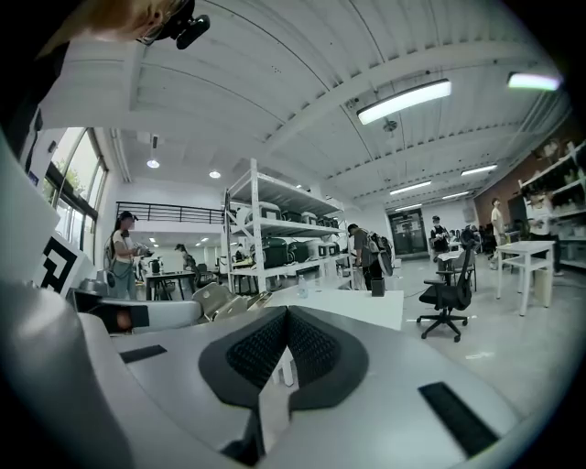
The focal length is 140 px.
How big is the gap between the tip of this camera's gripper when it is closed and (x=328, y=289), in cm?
123.9

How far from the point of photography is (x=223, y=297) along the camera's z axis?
16.2 cm

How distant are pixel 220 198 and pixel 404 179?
22.033 feet

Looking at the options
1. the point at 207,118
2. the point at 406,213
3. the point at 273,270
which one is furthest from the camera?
the point at 406,213

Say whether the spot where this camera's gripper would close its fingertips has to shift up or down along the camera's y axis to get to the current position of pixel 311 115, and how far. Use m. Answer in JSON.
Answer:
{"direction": "up", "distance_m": 1.453}

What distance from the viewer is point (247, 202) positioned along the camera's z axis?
1.63 m

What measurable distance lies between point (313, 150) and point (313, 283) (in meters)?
2.22

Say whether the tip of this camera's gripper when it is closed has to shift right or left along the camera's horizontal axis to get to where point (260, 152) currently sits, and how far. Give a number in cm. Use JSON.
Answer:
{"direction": "left", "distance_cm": 43.4}

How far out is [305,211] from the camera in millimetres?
2331

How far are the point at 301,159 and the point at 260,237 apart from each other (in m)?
2.02

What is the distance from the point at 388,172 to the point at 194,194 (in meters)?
6.56

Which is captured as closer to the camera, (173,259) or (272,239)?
(272,239)

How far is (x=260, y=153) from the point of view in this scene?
6.084 ft

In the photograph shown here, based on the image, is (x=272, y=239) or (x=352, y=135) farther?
(x=352, y=135)

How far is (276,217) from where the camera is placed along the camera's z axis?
4.517 feet

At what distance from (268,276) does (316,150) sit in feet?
7.26

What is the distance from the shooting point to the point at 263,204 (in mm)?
1271

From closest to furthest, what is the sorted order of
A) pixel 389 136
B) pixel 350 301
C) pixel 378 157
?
pixel 350 301 < pixel 389 136 < pixel 378 157

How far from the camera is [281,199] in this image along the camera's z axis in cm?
169.1

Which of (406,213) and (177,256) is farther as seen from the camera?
(406,213)

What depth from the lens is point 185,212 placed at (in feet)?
15.39

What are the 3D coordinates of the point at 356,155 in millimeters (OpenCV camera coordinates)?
(1277, -1583, 2296)

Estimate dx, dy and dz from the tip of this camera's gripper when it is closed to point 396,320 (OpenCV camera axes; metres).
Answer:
(0.505, 0.338, 0.396)

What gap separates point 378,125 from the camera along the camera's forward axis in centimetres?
152.1

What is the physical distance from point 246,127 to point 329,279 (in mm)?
2616

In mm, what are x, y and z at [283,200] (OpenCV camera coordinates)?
(-89, -475, 1735)

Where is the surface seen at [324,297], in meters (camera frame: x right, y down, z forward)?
(0.272, 0.477, 1.034)
